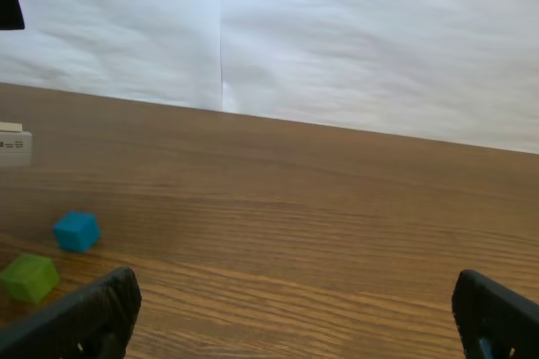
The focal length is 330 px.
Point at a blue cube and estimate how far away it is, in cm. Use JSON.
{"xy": [77, 232], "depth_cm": 31.2}
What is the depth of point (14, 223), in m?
0.346
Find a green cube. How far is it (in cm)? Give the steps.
Pixel: (28, 278)
Edges: (14, 260), (45, 295)
Apparent size = √((45 - 14)² + (295 - 260)²) = 47 px
Physical size ≈ 3.7 cm
Depth = focal length · physical size / apparent size = 330 · 3.7 / 47 = 26.0 cm
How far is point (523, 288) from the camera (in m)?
0.327
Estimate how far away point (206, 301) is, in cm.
28.6
